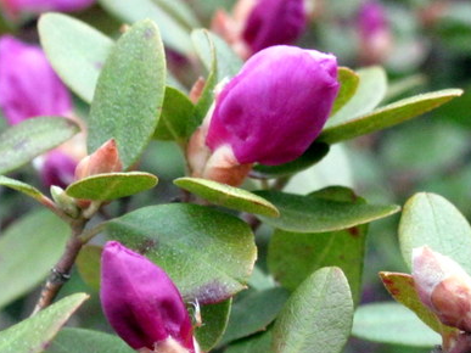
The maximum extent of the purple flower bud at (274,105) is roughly 2 centimeters.
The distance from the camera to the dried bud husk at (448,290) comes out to 18 centimeters.
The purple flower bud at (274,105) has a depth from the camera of 19 centimeters.
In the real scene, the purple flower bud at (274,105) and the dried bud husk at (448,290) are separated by 3 centimeters, point to point.
